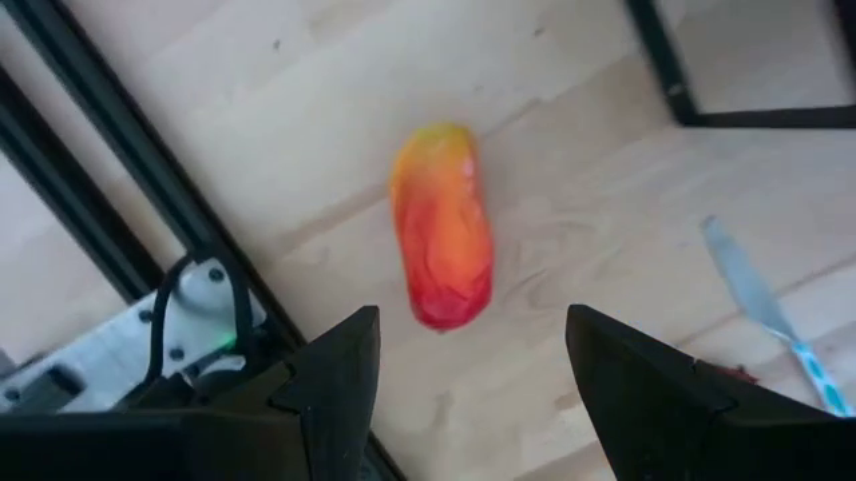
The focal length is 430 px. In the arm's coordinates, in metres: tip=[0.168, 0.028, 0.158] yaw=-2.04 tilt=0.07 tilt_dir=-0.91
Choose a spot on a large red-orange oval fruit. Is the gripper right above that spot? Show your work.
Large red-orange oval fruit: at (435, 187)
Where the gripper would land: (444, 215)
Gap right in the picture ≈ -0.005 m
Gap up in the picture ≈ 0.013 m
Picture right, in the arm's axes = (cos(yaw), sin(yaw)) = (cos(-2.04), sin(-2.04)) = (-0.452, -0.892)
Picture up, in the arm's axes = (-sin(yaw), cos(yaw)) = (0.892, -0.452)
Move = gap right × picture right + gap up × picture up = -0.005 × (-0.452, -0.892) + 0.013 × (0.892, -0.452) = (0.014, -0.001) m
New position = tip + move = (0.168, 0.028) + (0.014, -0.001) = (0.182, 0.027) m
Length of the move = √(0.014² + (-0.001)²) = 0.014 m
Lined up (within 0.02 m)? 0.014 < 0.02, so yes
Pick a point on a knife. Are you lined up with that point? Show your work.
Knife: at (753, 295)
Where the gripper would land: (444, 215)
Gap right in the picture ≈ 0.215 m
Gap up in the picture ≈ -0.067 m
Picture right, in the arm's axes = (cos(yaw), sin(yaw)) = (cos(-2.04), sin(-2.04)) = (-0.452, -0.892)
Picture up, in the arm's axes = (-sin(yaw), cos(yaw)) = (0.892, -0.452)
Move = gap right × picture right + gap up × picture up = 0.215 × (-0.452, -0.892) + (-0.067) × (0.892, -0.452) = (-0.157, -0.161) m
New position = tip + move = (0.168, 0.028) + (-0.157, -0.161) = (0.011, -0.133) m
Length of the move = √((-0.157)² + (-0.161)²) = 0.225 m
Lined up (within 0.02 m)? 0.225 ≥ 0.02, so no
